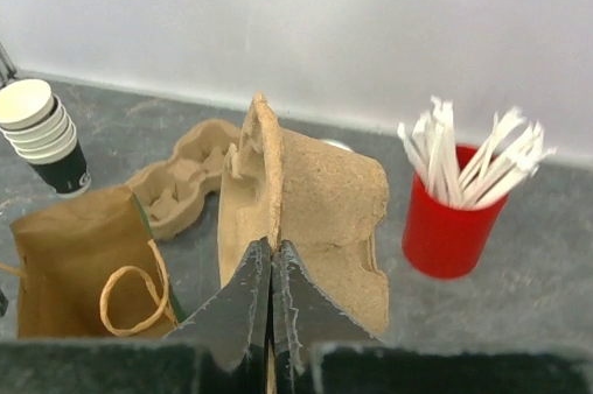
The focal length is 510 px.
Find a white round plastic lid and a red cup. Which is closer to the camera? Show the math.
White round plastic lid: pixel (20, 104), depth ≈ 68.5 cm
Red cup: pixel (446, 232), depth ≈ 60.4 cm
Comparison: 60.4 < 68.5
Closer to the camera: red cup
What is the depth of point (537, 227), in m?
0.714
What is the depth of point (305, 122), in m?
0.888
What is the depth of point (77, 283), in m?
0.482
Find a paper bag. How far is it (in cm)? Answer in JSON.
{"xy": [71, 267], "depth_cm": 47.3}
